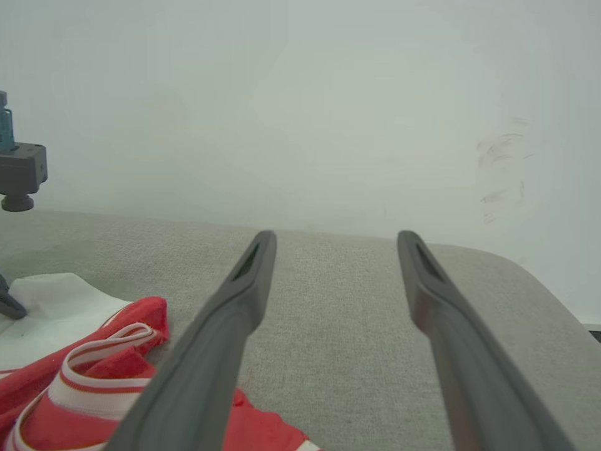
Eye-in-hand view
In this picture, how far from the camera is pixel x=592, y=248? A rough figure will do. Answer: Roughly 589mm.
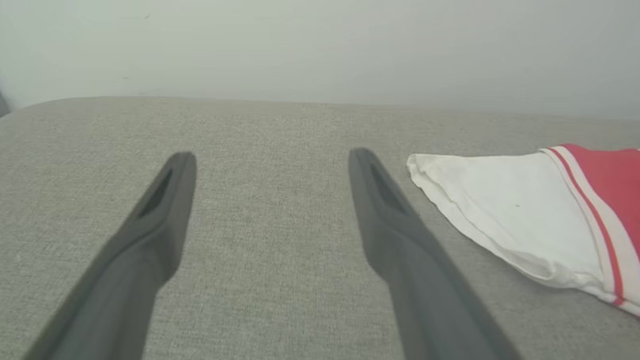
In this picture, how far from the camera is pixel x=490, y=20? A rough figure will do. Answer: Roughly 555mm.
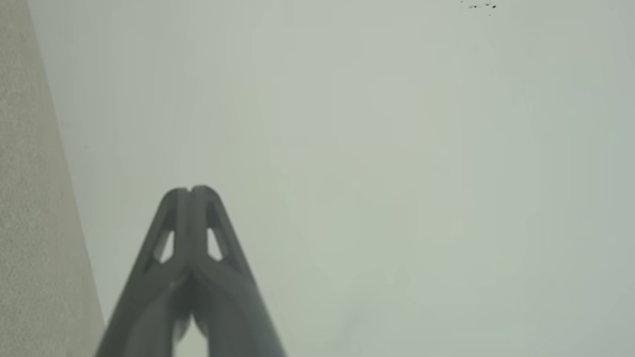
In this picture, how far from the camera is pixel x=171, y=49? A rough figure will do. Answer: Roughly 524mm.
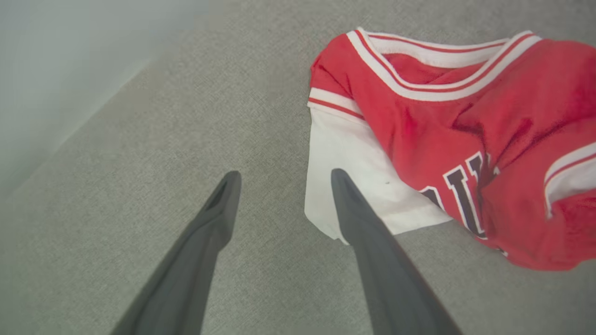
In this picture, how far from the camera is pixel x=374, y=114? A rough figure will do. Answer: Roughly 178mm.
